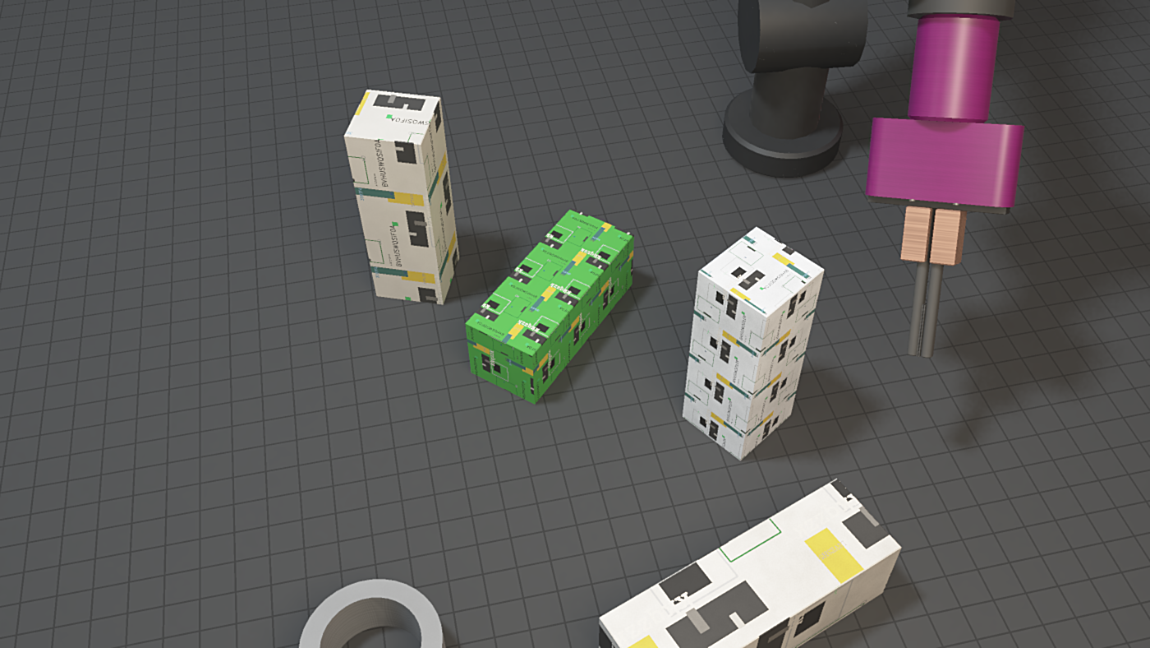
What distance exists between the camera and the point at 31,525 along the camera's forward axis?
95.8 centimetres

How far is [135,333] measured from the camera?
1103 mm

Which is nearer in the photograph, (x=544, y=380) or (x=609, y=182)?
(x=544, y=380)

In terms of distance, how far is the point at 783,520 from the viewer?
2.865 ft

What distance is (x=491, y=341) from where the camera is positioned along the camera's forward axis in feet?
3.31

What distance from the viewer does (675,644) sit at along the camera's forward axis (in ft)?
2.64

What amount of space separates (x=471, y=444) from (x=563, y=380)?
11.1 centimetres

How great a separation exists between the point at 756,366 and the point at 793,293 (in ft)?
0.23

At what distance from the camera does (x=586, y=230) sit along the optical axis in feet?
3.58

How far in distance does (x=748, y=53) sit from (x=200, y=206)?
0.62 m

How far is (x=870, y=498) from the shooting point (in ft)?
3.19

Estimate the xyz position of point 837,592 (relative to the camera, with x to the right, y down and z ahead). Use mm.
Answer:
(198, 203, 843)

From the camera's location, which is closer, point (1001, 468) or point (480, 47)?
point (1001, 468)

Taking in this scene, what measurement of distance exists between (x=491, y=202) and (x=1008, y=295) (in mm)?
549

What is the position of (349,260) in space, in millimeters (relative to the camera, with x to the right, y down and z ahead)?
(-236, -67, 1169)

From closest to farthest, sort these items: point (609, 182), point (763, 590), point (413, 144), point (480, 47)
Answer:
1. point (763, 590)
2. point (413, 144)
3. point (609, 182)
4. point (480, 47)

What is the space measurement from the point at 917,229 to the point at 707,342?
191 millimetres

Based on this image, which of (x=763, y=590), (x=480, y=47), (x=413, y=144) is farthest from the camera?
(x=480, y=47)

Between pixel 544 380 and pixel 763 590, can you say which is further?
pixel 544 380

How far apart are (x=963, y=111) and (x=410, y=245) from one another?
512mm

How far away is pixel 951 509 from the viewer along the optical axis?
964mm

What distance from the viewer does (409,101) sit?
101.0 centimetres

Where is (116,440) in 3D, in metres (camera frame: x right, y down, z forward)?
(-0.418, 0.106, 1.017)
